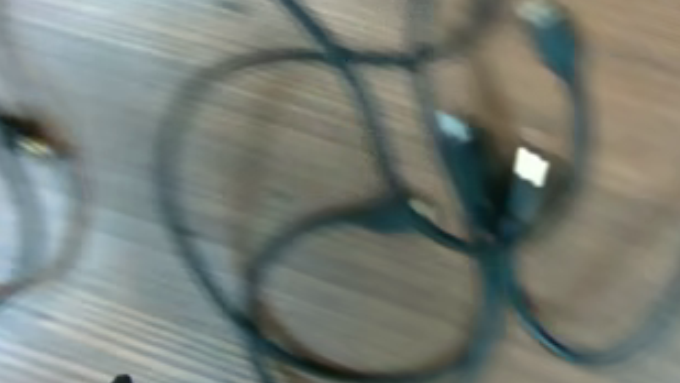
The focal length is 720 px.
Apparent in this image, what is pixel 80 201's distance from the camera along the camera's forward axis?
361mm

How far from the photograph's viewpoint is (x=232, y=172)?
13.19 inches

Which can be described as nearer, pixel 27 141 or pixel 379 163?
pixel 379 163

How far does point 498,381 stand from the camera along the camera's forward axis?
325 mm

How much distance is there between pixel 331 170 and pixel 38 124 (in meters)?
0.145

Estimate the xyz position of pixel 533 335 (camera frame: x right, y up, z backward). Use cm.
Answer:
(8.7, -6.5, -31.4)

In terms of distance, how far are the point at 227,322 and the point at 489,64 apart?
0.575 feet

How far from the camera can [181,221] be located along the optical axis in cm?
34.8

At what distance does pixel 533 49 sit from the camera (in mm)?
284

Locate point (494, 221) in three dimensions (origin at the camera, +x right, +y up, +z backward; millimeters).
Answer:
(68, -13, -306)

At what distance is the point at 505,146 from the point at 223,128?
4.99 inches

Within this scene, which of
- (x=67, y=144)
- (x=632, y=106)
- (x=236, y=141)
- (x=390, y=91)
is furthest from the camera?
(x=67, y=144)

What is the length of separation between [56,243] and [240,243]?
0.097 m

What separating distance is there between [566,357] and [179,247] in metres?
0.188

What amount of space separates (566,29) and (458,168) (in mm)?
73

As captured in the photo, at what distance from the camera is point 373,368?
34.0 cm

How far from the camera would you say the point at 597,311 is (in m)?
0.303

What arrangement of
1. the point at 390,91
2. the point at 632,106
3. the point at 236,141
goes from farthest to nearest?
1. the point at 236,141
2. the point at 390,91
3. the point at 632,106

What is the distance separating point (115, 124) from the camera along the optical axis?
0.346 metres

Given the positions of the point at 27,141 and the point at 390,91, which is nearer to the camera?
the point at 390,91

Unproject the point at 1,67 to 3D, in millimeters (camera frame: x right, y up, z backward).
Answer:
(-158, 59, -355)

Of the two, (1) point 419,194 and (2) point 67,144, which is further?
(2) point 67,144

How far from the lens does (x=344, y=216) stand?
1.068ft
